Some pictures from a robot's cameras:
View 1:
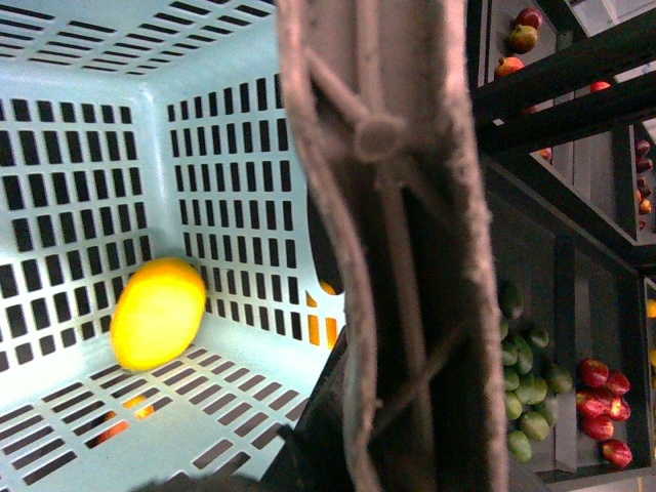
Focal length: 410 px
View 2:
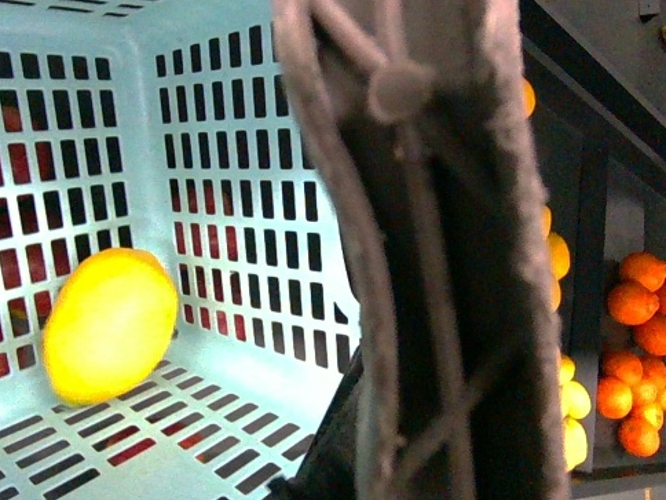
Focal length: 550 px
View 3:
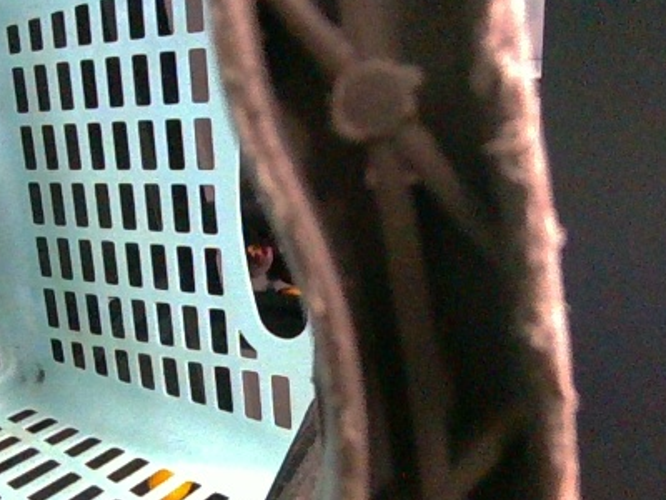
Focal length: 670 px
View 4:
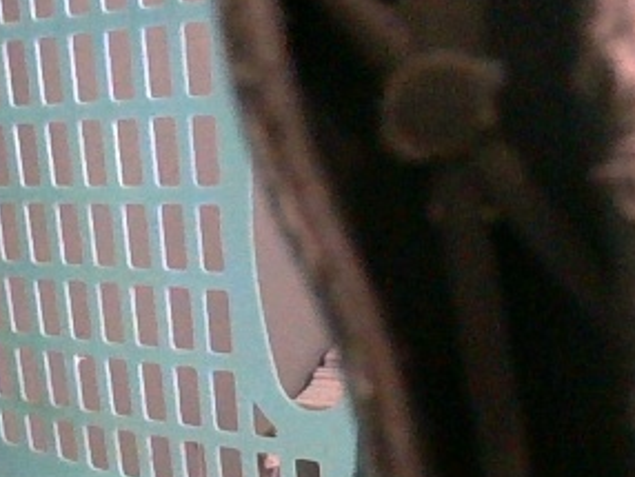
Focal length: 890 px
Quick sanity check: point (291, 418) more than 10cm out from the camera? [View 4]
Yes.
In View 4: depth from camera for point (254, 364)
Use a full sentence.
Relative to the camera, point (254, 364) sits at a depth of 27.2cm.
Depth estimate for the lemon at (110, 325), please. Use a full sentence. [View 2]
The lemon at (110, 325) has a depth from the camera of 28.6cm.
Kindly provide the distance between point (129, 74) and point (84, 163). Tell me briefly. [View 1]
The distance separating point (129, 74) and point (84, 163) is roughly 6.9cm.
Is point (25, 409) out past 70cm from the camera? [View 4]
No.
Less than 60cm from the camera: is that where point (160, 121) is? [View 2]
Yes.
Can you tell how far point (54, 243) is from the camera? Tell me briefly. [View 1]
Looking through the camera, point (54, 243) is about 27.4cm away.
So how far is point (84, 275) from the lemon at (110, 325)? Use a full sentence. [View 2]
Measured point to point, point (84, 275) and the lemon at (110, 325) are 3.0cm apart.
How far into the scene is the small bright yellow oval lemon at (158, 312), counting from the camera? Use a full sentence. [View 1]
The estimated depth of the small bright yellow oval lemon at (158, 312) from the camera is 28.8cm.
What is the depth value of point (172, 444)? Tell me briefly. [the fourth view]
Along the camera's viewing axis, point (172, 444) is 29.4cm out.
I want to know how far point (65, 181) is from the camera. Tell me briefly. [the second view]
From the lens, point (65, 181) is about 29.9cm away.
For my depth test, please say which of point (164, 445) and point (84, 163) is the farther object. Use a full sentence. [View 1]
When point (164, 445) and point (84, 163) are compared by camera distance, the farther is point (84, 163).
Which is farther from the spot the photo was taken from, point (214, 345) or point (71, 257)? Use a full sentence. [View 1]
Of the two, point (214, 345) and point (71, 257), the farther is point (214, 345).
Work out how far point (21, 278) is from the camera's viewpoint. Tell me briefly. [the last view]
The camera depth at point (21, 278) is 31.9cm.
